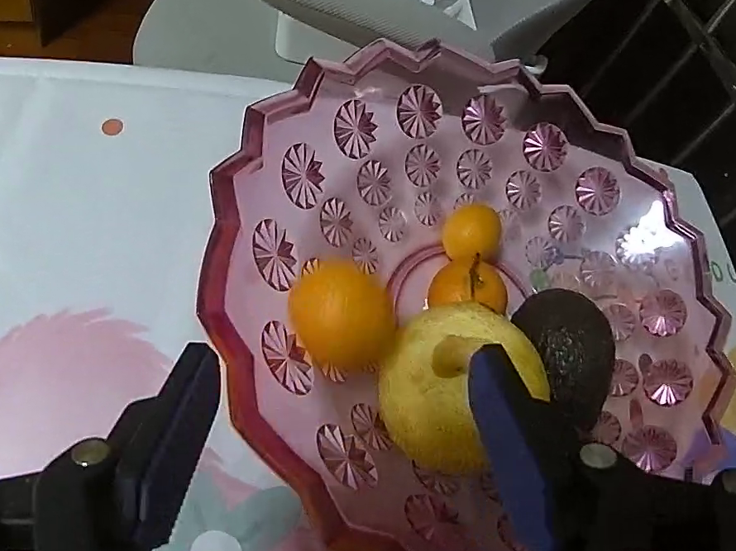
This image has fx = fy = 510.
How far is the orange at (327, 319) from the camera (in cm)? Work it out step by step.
Physical span ≈ 3.8 cm
Endpoints: (291, 328), (392, 304)
Apparent span = √((392 − 291)² + (328 − 304)²) = 104 px
Distance from the camera = focal length × physical span / apparent span = 510 × 3.8 / 104 = 18.6 cm
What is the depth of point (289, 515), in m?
0.186
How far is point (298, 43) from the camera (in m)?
0.588
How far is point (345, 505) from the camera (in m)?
0.136
